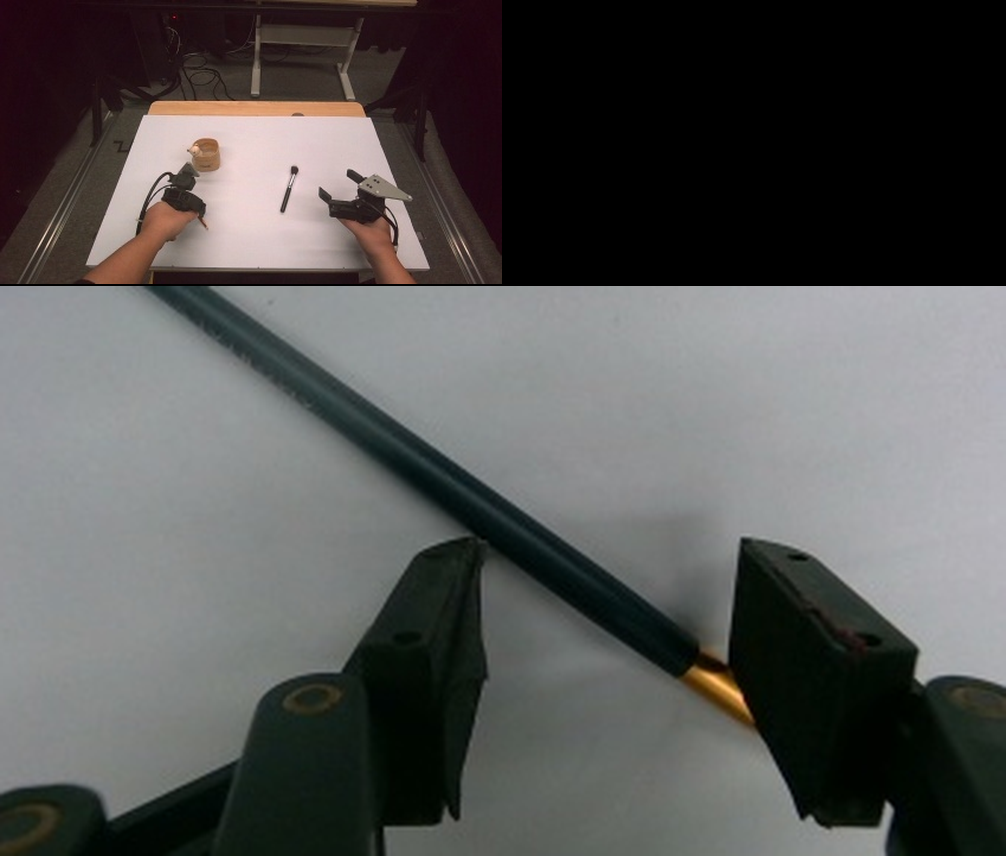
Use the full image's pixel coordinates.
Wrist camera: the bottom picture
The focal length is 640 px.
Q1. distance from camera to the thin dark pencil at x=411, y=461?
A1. It's about 10.1 cm away.

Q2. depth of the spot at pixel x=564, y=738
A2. Roughly 11.2 cm from the viewpoint.

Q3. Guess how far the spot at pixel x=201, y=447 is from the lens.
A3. Depth: 10.0 cm.

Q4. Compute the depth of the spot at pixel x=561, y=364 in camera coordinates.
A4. 10.2 cm from the camera.

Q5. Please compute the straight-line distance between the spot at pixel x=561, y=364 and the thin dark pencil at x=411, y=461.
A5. About 2.9 cm apart.

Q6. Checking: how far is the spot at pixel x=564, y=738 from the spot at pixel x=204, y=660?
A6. The distance is about 6.0 cm.

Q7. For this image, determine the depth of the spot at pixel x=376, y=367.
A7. The depth is 10.0 cm.

